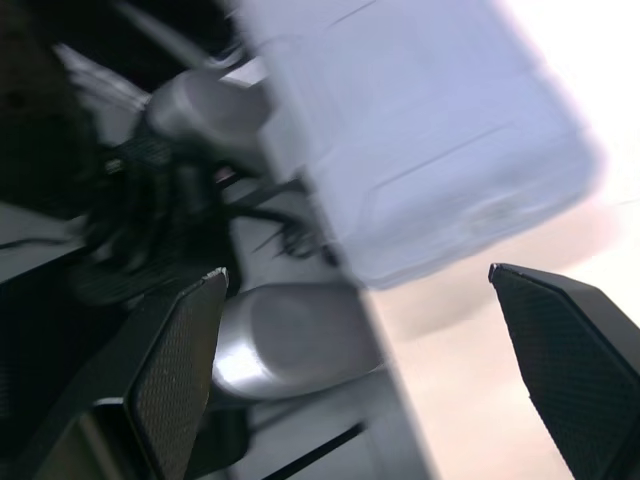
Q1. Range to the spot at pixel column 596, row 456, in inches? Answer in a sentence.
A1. The distance between the lens and the spot at pixel column 596, row 456 is 2.6 in.

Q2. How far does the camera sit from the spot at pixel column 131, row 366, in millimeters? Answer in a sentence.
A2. Seen from the camera, the spot at pixel column 131, row 366 lies at a depth of 60 mm.

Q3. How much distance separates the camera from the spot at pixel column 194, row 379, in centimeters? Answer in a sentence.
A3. Measured from the camera, the spot at pixel column 194, row 379 is 7.8 cm away.

